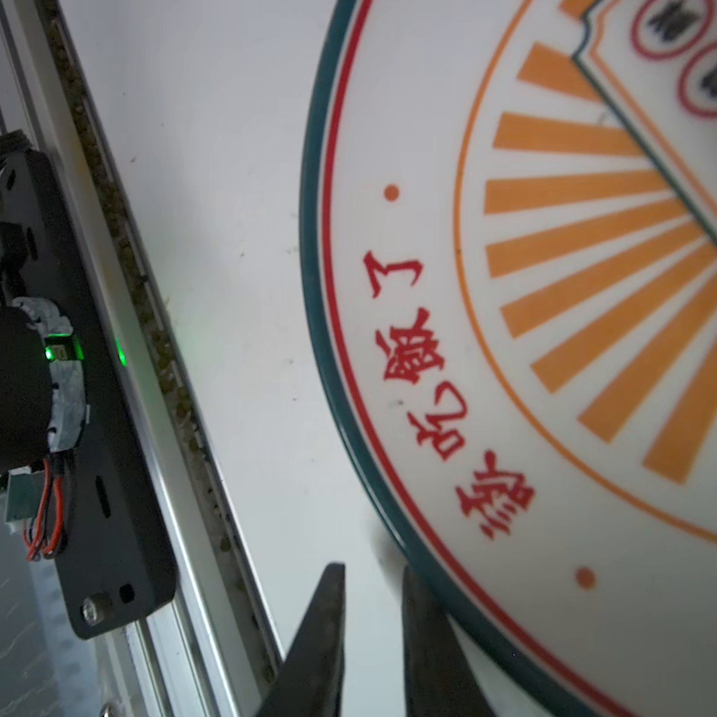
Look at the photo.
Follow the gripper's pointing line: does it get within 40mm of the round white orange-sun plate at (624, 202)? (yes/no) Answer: No.
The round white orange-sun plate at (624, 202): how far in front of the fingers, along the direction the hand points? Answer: 16mm.
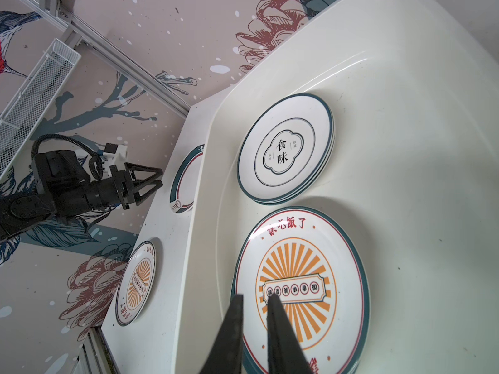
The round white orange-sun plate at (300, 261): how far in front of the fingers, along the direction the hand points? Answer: 124mm.
